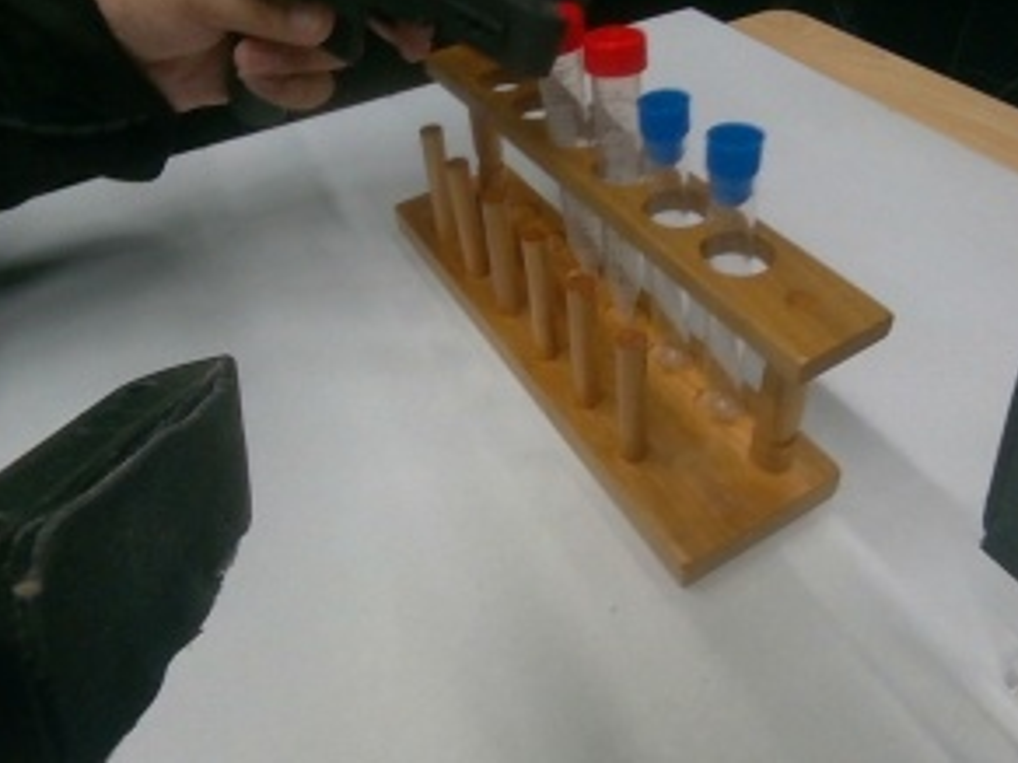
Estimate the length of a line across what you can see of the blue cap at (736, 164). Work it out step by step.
Physical size ≈ 2.2 cm
Opposite edges: (736, 124), (736, 204)
Size in pixels = 204 - 124 = 80 px
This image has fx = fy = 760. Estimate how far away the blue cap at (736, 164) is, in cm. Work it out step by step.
Distance from the camera = focal length · physical size / size in pixels = 760 · 2.2 / 80 = 20.9 cm
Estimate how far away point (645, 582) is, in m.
0.25
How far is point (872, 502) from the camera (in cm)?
26.5
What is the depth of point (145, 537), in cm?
6.7
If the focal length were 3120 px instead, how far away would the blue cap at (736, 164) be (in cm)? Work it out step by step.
Distance from the camera = focal length · physical size / size in pixels = 3120 · 2.2 / 80 = 85.8 cm
